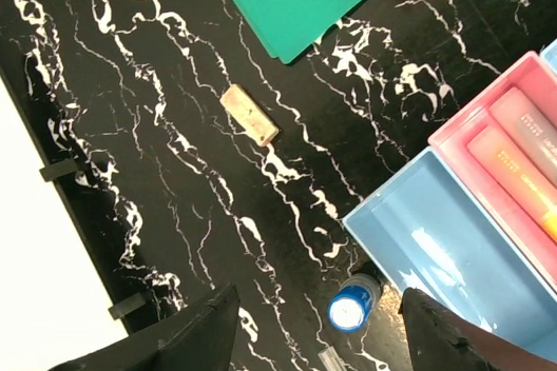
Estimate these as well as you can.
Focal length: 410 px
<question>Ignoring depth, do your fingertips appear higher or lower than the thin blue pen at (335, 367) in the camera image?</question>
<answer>In the camera image, the fingertips appear higher than the thin blue pen at (335, 367).</answer>
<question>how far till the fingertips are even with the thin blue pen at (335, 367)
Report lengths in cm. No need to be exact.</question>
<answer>The forward distance from the fingertips along the approach axis to the thin blue pen at (335, 367) is 6 cm.</answer>
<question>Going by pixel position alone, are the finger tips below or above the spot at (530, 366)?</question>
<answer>In the camera image, the finger tips are above the spot at (530, 366).</answer>
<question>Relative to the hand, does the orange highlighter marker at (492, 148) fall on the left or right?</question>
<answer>To reach the orange highlighter marker at (492, 148), the hand has to go right.</answer>
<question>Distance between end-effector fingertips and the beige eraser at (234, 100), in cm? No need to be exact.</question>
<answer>The distance separating the beige eraser at (234, 100) from the fingertips is 25 cm.</answer>
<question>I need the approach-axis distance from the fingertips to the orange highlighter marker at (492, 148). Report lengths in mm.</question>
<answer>Ignoring sideways offset, the orange highlighter marker at (492, 148) is ahead of the fingertips along the approach axis by 156 mm.</answer>
